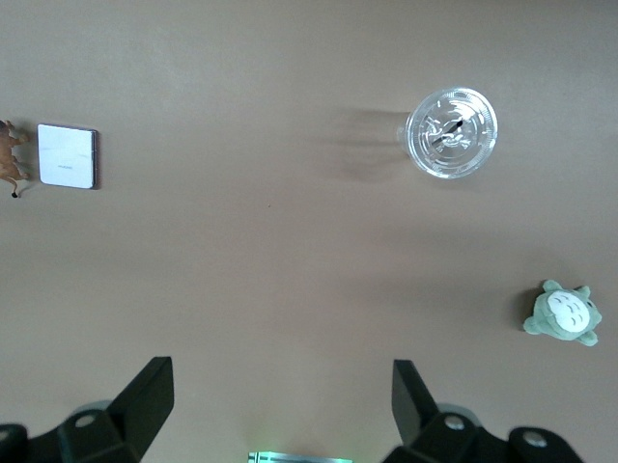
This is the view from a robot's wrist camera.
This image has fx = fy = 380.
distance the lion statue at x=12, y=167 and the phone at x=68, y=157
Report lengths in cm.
7.9
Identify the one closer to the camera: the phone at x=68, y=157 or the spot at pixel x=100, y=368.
phone at x=68, y=157
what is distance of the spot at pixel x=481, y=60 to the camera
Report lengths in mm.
523
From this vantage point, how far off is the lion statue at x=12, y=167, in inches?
20.9
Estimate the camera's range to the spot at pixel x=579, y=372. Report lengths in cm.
64.6
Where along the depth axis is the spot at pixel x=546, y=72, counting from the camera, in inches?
20.7
